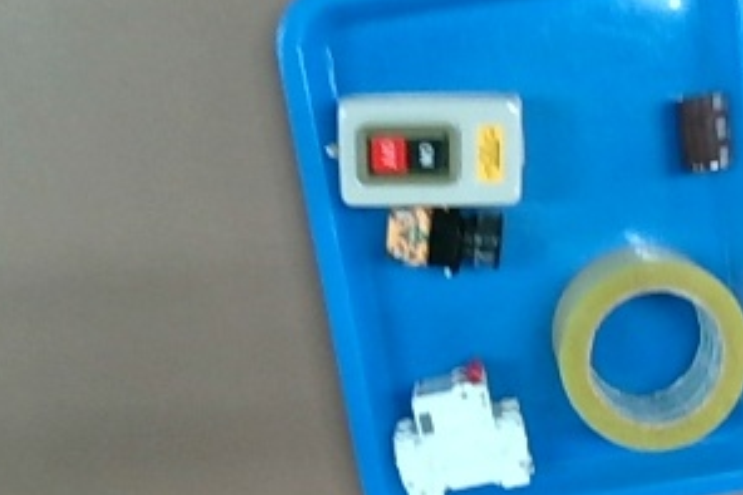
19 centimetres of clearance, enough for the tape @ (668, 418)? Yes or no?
yes
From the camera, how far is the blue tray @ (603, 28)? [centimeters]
55.3 centimetres
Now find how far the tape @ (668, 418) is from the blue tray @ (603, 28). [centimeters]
22.7 centimetres
